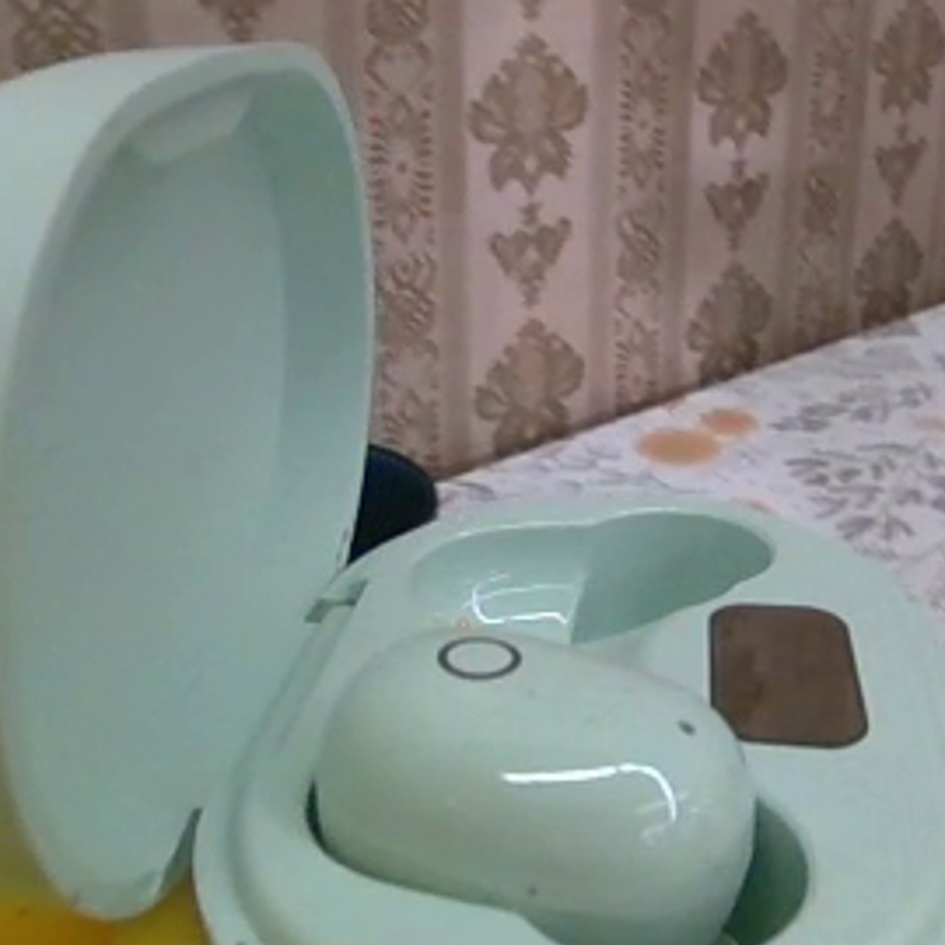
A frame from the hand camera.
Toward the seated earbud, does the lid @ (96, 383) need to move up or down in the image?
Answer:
down
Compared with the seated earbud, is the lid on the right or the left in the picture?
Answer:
left
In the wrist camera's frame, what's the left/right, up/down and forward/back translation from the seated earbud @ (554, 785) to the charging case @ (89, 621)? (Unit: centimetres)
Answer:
2.3 to the left, 0.6 up, 0.6 forward
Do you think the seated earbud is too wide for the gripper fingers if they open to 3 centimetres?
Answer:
no
